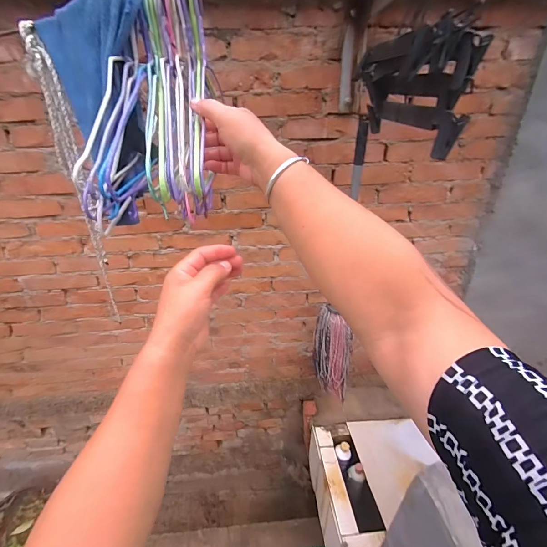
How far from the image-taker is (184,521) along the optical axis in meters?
1.383

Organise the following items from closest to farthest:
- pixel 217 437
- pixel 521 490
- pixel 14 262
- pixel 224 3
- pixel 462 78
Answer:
pixel 521 490 → pixel 462 78 → pixel 224 3 → pixel 14 262 → pixel 217 437

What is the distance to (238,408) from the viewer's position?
1.383 m

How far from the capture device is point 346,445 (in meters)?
1.201

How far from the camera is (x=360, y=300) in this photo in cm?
26.9

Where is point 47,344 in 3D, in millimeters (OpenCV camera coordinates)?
(-914, 285, 1226)

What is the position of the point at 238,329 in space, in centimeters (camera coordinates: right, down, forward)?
(-14.2, 22.5, 124.5)

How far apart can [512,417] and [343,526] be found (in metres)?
1.093

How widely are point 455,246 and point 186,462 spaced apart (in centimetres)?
146.9

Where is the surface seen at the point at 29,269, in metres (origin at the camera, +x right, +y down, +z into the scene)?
(-0.832, -0.014, 1.029)

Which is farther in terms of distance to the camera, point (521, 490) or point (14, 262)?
point (14, 262)

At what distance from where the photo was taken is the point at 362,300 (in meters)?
0.268

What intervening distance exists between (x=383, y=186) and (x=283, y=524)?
135.1cm

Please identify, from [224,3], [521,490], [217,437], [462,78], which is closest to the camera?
[521,490]

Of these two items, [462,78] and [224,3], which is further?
[224,3]

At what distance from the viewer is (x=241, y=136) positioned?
1.055ft

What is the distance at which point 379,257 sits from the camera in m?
0.262

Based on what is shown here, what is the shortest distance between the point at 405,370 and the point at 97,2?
1.687 feet

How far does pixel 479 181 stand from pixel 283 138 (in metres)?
0.662

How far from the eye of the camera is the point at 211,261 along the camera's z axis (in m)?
0.355

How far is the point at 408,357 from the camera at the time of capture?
231 millimetres

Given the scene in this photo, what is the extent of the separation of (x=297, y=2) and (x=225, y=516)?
6.273 ft

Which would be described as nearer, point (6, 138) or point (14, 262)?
point (6, 138)
